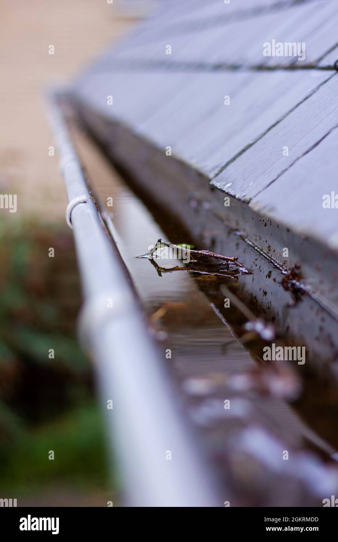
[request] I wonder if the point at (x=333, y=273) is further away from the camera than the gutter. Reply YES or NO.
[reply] YES
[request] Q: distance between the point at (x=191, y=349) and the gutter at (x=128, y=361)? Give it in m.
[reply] 0.31
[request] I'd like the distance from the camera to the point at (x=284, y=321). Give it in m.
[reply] 1.57
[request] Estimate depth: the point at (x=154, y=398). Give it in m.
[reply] 1.16
